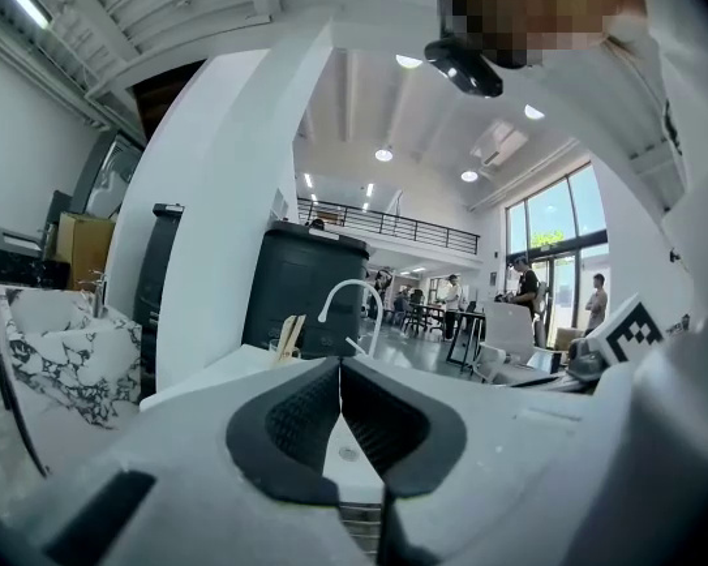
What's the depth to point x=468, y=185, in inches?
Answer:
Approximately 227.8 inches.
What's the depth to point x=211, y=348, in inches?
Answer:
Approximately 21.4 inches.
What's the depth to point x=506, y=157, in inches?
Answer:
Approximately 159.9 inches.
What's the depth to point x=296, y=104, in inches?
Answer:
Approximately 25.7 inches.
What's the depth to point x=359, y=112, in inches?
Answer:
Approximately 169.3 inches.
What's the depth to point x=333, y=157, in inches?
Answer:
Approximately 210.7 inches.
